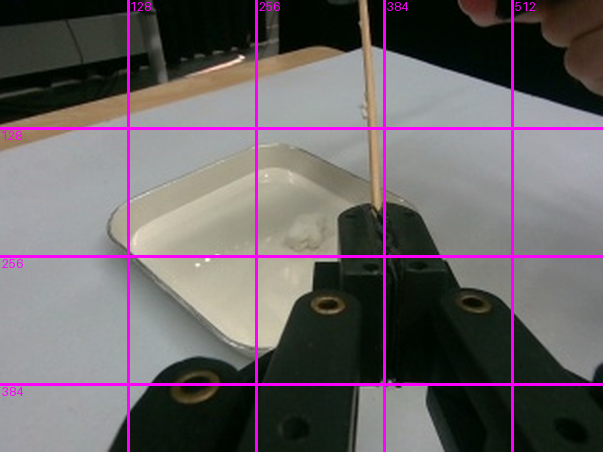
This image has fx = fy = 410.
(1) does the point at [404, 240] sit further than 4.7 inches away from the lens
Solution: nope
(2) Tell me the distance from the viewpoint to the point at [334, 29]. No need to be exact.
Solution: about 47 inches
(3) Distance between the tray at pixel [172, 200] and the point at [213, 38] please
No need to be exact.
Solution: about 90 inches
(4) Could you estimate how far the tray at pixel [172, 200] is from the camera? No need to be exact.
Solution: about 11 inches
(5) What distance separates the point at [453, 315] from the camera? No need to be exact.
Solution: about 3 inches
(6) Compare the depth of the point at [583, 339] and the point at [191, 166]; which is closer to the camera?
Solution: the point at [583, 339]
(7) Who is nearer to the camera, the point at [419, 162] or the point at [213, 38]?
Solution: the point at [419, 162]
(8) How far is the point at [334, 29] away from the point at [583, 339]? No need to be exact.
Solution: about 46 inches
